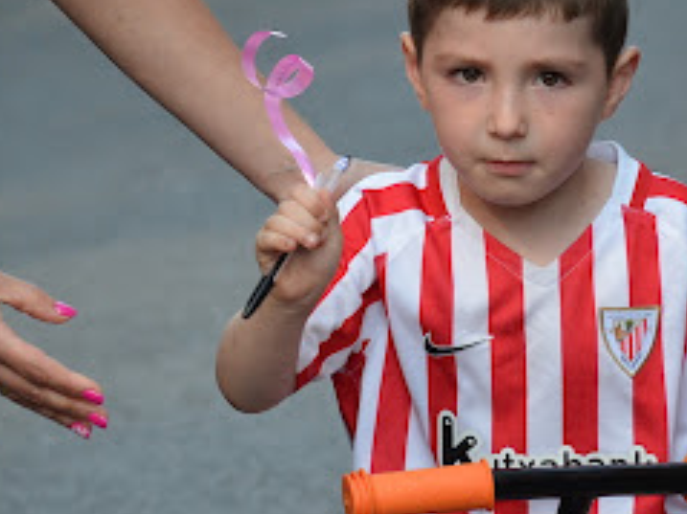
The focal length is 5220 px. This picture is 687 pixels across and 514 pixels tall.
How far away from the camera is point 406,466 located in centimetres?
589

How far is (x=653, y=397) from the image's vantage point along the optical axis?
19.0 ft

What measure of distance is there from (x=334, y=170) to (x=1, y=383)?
88cm

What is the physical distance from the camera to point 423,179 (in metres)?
5.92

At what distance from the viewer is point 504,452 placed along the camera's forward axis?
575 centimetres

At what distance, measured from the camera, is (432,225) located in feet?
19.0

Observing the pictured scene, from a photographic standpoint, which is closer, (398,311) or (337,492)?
(398,311)

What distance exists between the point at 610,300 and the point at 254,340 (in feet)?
1.38

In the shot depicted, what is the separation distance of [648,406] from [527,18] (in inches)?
19.1

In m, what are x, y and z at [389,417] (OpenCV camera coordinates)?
(0.05, 0.18, 5.93)

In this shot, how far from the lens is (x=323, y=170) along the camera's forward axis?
5836 millimetres

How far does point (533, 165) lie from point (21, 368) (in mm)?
950

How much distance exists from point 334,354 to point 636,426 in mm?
349

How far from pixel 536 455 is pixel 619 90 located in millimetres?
417

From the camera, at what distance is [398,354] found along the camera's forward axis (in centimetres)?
587

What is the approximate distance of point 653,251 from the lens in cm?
576

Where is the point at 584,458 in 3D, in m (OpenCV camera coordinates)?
(0.27, 0.22, 5.77)

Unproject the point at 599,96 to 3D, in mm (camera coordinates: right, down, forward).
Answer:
(278, -175, 5676)

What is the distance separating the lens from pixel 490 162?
5607 millimetres
